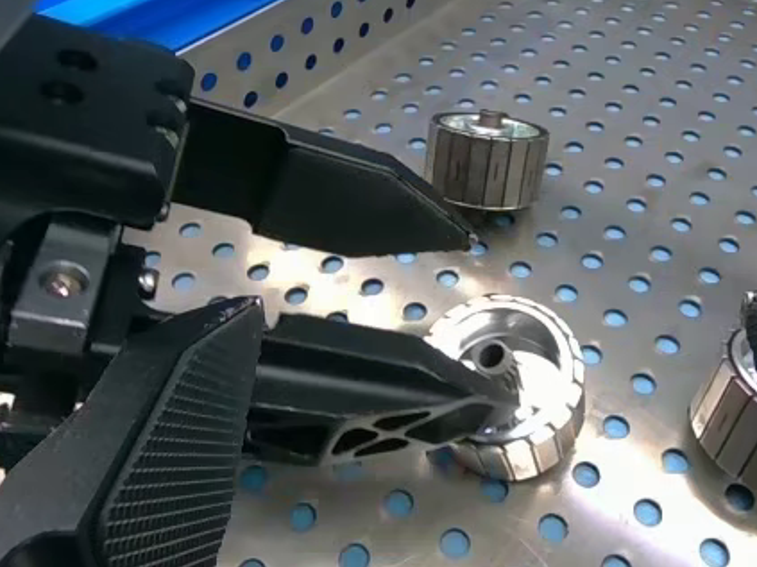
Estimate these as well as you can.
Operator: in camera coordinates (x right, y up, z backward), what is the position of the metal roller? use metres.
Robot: (0.020, 0.026, -0.226)
